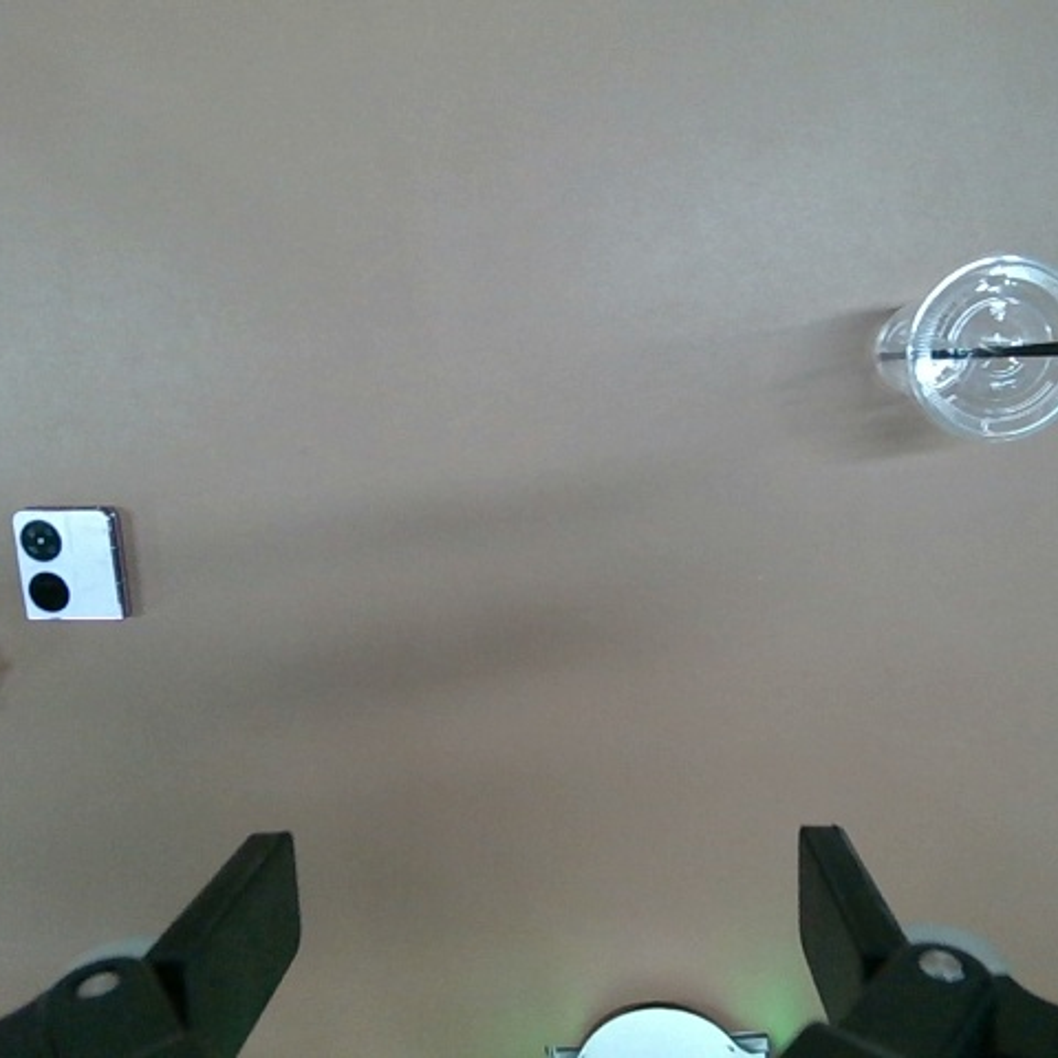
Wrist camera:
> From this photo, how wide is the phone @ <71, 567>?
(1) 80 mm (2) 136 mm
1
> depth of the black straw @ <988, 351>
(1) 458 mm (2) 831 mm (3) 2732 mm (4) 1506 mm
1
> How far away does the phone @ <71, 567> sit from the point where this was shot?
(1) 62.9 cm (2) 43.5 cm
1
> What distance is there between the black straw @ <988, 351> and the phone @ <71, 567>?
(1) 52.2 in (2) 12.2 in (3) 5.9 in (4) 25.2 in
4
